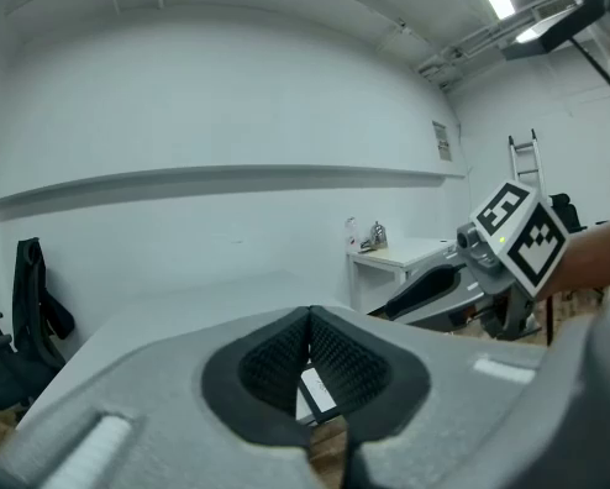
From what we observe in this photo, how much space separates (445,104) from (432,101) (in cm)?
46.0

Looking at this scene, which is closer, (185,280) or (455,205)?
(185,280)

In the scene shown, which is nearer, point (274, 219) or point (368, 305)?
point (274, 219)

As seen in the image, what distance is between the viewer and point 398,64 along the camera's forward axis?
1560mm

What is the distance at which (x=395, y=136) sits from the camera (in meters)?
1.553

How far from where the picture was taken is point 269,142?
110.9 cm

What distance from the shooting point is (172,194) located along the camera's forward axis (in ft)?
3.450

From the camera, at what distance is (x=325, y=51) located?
118.2 centimetres

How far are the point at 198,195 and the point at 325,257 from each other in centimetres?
105.3

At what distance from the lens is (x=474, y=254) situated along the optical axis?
140 millimetres

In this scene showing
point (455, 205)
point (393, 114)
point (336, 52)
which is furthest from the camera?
point (455, 205)

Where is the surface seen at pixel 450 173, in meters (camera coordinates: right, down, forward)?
(1.969, -0.911, 2.010)

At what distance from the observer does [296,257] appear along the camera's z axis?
1426 millimetres

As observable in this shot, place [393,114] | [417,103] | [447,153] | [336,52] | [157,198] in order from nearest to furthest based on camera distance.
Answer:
1. [157,198]
2. [336,52]
3. [393,114]
4. [417,103]
5. [447,153]

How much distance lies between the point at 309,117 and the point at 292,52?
670 millimetres

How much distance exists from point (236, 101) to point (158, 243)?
107.6cm

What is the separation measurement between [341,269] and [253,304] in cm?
93.5

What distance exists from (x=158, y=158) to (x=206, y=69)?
721 millimetres

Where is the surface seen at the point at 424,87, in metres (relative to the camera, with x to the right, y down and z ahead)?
(1.690, -2.165, 1.782)

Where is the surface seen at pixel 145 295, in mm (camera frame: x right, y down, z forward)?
(-980, 343, 949)

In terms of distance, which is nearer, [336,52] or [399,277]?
[399,277]

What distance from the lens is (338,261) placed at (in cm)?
157.3

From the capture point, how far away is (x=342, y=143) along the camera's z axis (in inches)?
52.05
